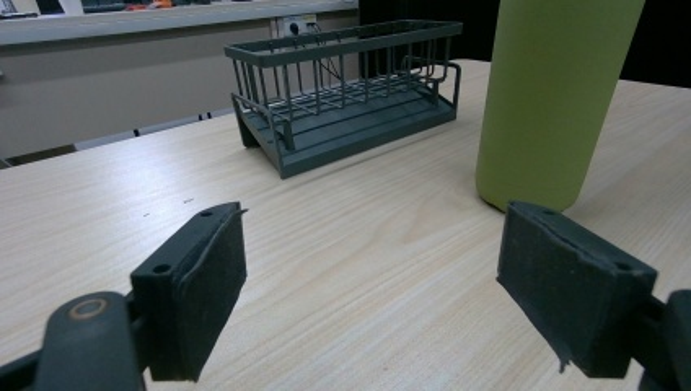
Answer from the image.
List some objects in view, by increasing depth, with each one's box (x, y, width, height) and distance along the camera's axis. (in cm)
1. green cylindrical container: [476, 0, 168, 210], 19.0 cm
2. dark green wire rack: [225, 20, 236, 158], 39.0 cm
3. white power outlet: [282, 15, 34, 22], 163.2 cm

